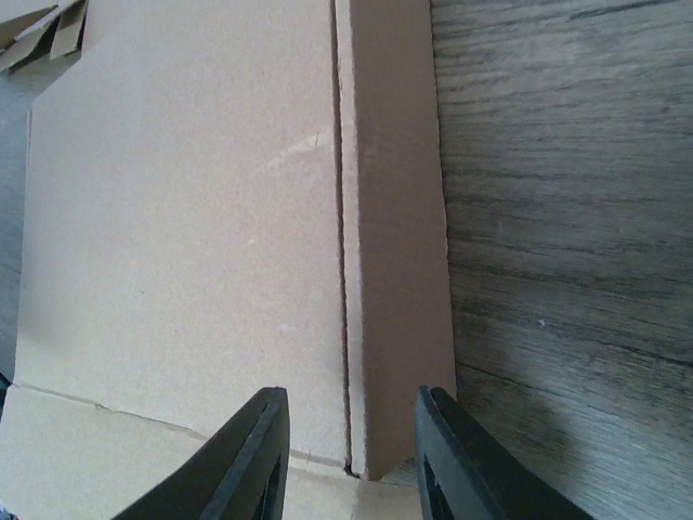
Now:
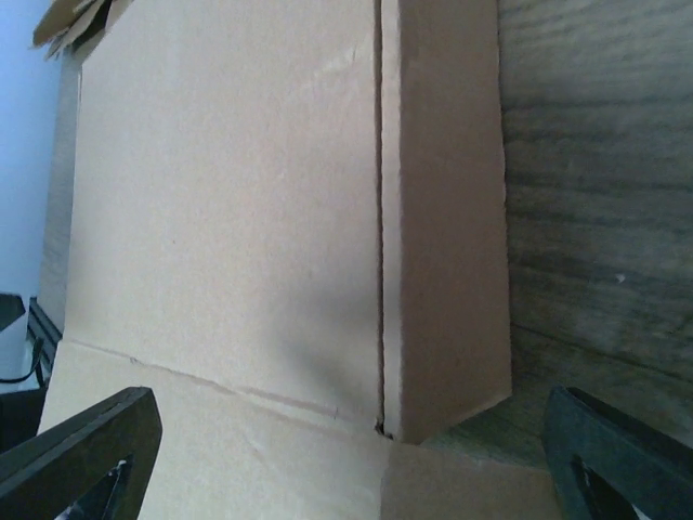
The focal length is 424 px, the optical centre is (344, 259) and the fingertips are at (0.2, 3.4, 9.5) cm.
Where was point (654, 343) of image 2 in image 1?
[569, 377]
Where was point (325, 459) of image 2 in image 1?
[300, 499]
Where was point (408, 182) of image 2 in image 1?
[367, 256]
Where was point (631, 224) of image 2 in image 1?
[548, 278]
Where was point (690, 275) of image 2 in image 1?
[594, 322]
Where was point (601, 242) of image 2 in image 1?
[526, 292]
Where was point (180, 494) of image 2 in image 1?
out of view
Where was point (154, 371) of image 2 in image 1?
[123, 417]
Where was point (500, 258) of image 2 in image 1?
[445, 306]
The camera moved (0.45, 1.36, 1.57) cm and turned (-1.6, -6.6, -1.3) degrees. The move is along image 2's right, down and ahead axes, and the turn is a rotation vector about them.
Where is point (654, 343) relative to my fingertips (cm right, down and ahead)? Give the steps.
Same point in image 1: (569, 377)
Lens distortion: small
Without the rotation = (569, 377) rotated by (1.6, 6.6, 1.3) degrees = (631, 378)
Parallax in y = 378 - 343 = 35 px
Pixels from centre = 378 - 259 = 119 px
Depth = (focal length · move down - pixels from centre · move ahead) / parallax = (424 · 1.36 - 119 · 1.57) / 35 = (576.64 - 186.83) / 35 = 389.81 / 35 = 11.1 cm
Right of the camera = (x - centre x) · depth / focal length = (654 - 344) · 11.1 / 424 = 8.1 cm
Down from the camera = (y - centre y) · depth / focal length = (343 - 259) · 11.1 / 424 = 2.2 cm
From the fingertips = (right, down, depth) - fingertips = (8.1, 2.2, 11.1) - (0.2, 3.4, 9.5) = (7.9, -1.2, 1.6) cm
Between the fingers? no
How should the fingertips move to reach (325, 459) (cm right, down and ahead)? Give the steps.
Same point in image 1: (300, 499)
Lens distortion: small
Without the rotation = (300, 499) rotated by (1.6, 6.6, 1.3) degrees = (344, 482)
Parallax in y = 482 - 459 = 23 px
Pixels from centre = 482 - 259 = 223 px
Depth = (focal length · move down - pixels from centre · move ahead) / parallax = (424 · 1.36 - 223 · 1.57) / 23 = (576.64 - 350.11) / 23 = 226.53 / 23 = 9.8 cm
Right of the camera = (x - centre x) · depth / focal length = (325 - 344) · 9.8 / 424 = -0.4 cm
Down from the camera = (y - centre y) · depth / focal length = (459 - 259) · 9.8 / 424 = 4.6 cm
From the fingertips = (right, down, depth) - fingertips = (-0.4, 4.6, 9.8) - (0.2, 3.4, 9.5) = (-0.6, 1.2, 0.3) cm
Between the fingers? maybe
